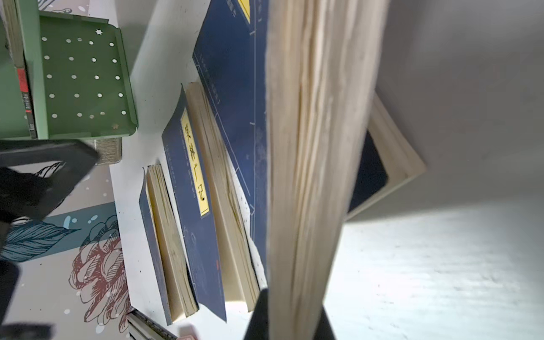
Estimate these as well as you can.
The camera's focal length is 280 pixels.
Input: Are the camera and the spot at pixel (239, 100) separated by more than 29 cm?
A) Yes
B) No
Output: B
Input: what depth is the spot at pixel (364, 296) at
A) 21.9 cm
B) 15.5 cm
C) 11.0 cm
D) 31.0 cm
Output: B
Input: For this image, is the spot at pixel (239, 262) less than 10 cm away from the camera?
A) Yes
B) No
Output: B
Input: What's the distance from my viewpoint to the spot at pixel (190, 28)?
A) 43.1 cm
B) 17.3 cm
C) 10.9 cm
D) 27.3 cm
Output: D
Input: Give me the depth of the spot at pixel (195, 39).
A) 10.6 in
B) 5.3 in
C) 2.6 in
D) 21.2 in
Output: A
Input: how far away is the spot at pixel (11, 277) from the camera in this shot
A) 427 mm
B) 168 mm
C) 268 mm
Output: B
